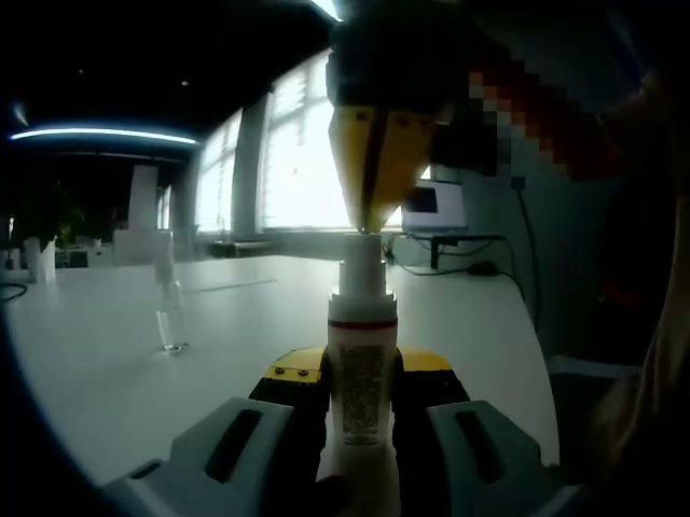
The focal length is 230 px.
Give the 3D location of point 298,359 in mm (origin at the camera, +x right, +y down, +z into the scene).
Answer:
(-24, 46, 88)

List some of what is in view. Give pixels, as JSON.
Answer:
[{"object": "tall bright windows", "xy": [291, 151]}, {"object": "broad white table", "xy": [129, 355]}]

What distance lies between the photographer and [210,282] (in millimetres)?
515

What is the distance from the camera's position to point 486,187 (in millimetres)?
985

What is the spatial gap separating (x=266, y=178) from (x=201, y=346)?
2271 mm

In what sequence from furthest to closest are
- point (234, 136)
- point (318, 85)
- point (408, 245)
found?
point (234, 136) > point (318, 85) > point (408, 245)

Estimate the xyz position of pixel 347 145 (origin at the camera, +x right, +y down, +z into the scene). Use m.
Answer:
(-0.002, -0.044, 0.089)

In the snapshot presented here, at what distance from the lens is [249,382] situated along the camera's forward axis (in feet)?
0.479

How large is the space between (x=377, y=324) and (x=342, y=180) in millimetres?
60

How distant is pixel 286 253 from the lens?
76.81 inches

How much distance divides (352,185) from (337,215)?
161.4 centimetres

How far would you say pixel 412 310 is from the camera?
337mm

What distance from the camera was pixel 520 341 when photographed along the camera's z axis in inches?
7.26

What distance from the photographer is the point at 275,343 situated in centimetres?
22.4

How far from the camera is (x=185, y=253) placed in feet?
7.214

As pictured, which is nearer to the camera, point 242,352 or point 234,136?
point 242,352

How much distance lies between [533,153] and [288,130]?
207.5 centimetres

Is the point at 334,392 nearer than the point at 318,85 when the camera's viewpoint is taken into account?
Yes
